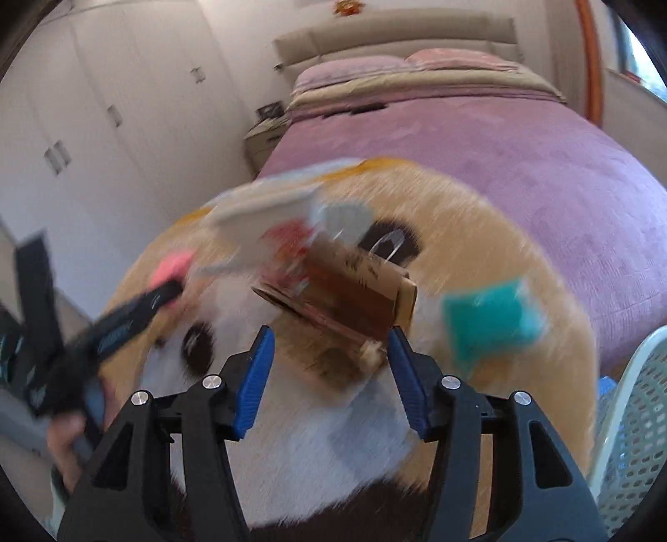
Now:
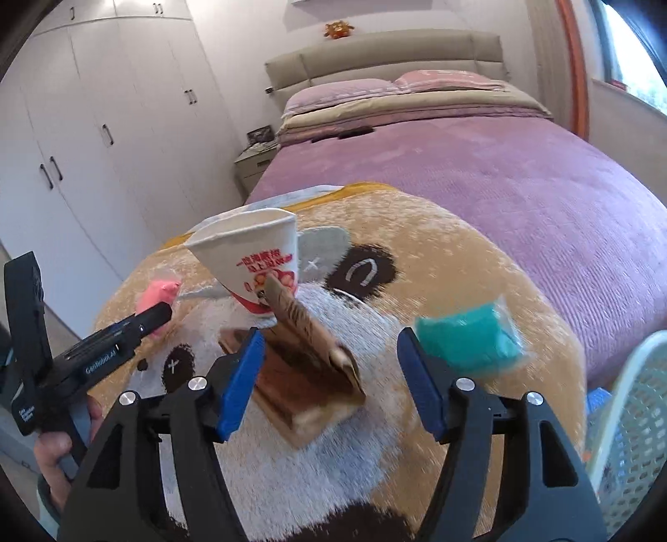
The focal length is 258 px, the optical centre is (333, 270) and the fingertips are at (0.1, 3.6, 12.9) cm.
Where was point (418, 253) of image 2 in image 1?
[441, 230]
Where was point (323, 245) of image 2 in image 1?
[344, 220]
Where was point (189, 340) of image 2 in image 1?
[207, 317]
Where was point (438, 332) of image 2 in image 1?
[463, 310]
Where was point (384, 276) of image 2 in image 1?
[407, 252]
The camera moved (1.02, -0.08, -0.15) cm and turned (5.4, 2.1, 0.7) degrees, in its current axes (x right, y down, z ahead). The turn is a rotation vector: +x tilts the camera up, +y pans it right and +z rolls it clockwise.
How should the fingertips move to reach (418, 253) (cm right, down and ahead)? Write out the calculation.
Same point in image 1: (441, 230)
Lens distortion: too large to triangulate
Depth ≈ 18.9 cm
Right of the camera ≈ 6.5 cm
Down from the camera ≈ -1.3 cm
From the fingertips = (right, down, depth) - fingertips = (6.5, -1.3, 18.9) - (0.1, 3.6, 12.9) = (6.4, -4.9, 6.0) cm
Is that point where the fingertips would close? no
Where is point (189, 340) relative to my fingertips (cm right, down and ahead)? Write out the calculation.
Same point in image 1: (207, 317)
Lens distortion: too large to triangulate
Depth ≈ 20.0 cm
Right of the camera ≈ -13.0 cm
Down from the camera ≈ 6.3 cm
From the fingertips = (right, down, depth) - fingertips = (-13.0, 6.3, 20.0) - (0.1, 3.6, 12.9) = (-13.1, 2.7, 7.1) cm
Is that point where the fingertips would close? no
